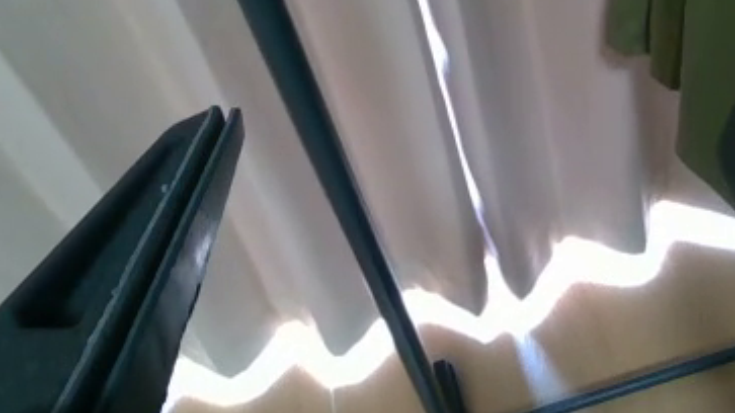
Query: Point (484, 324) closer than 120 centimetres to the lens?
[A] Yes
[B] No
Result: [A] Yes
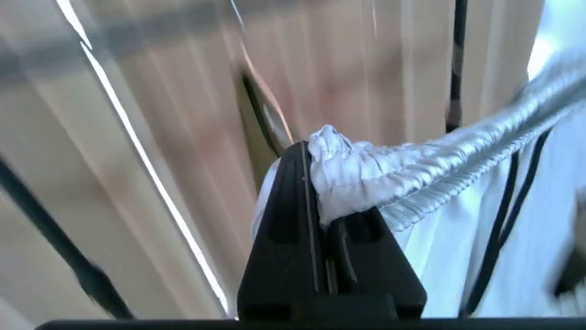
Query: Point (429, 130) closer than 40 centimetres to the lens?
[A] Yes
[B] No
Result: [B] No
